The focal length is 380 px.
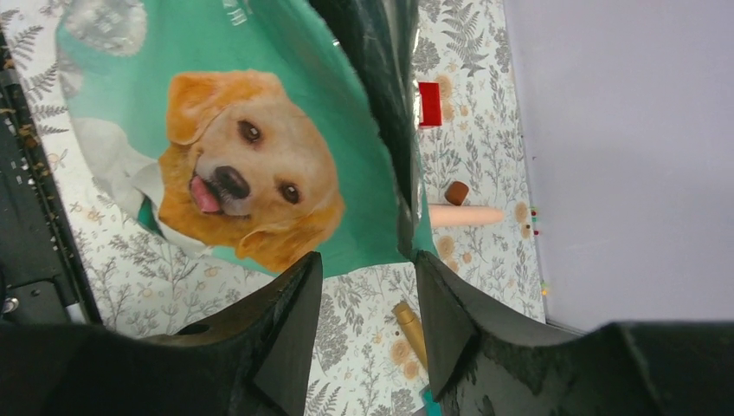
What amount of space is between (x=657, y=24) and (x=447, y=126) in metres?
0.314

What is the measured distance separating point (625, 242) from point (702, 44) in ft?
1.012

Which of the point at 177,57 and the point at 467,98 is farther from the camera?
the point at 467,98

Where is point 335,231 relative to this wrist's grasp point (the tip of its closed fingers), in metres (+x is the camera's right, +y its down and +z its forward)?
(-0.018, -0.008, 0.047)

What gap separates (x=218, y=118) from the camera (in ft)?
0.615

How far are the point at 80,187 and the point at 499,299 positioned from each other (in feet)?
2.159

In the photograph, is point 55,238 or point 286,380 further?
point 55,238

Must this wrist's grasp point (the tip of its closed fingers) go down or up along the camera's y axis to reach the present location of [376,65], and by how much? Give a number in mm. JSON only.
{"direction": "up", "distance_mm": 69}

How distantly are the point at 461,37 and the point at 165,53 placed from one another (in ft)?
1.825

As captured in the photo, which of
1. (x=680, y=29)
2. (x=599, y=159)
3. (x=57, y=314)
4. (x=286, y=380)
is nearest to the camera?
(x=286, y=380)

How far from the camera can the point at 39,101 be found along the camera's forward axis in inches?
13.81

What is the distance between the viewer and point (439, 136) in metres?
0.610

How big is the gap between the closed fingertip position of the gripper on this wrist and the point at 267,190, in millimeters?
79

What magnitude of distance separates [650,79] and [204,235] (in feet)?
2.075

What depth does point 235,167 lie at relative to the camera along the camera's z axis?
0.197 meters

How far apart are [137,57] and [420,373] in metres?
0.579

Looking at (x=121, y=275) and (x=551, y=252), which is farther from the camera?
(x=551, y=252)

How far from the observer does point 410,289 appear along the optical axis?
0.593 m

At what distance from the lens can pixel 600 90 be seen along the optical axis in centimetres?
60.1

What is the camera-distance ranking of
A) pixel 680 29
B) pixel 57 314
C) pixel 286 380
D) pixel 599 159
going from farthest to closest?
pixel 599 159 > pixel 680 29 > pixel 57 314 > pixel 286 380

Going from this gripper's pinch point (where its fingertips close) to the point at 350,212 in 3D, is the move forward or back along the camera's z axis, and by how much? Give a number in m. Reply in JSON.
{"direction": "forward", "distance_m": 0.038}

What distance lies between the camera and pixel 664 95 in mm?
531

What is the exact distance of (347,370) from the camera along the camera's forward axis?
0.539 meters

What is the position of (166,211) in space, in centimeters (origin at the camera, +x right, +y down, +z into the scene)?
(-12.3, -0.1, 22.5)

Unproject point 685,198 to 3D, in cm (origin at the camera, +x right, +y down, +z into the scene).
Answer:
(46.3, -2.0, 54.4)

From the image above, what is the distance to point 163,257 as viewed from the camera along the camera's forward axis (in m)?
0.411

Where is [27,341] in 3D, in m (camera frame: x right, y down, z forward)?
(-0.031, 0.012, 0.033)
